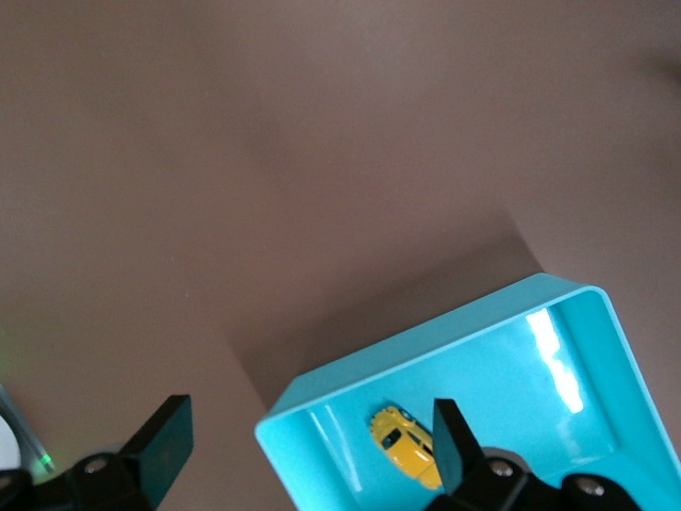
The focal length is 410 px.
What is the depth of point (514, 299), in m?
0.37
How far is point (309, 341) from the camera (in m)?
0.46
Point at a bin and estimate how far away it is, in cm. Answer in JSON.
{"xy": [447, 332], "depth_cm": 36.3}
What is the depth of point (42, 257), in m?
0.47
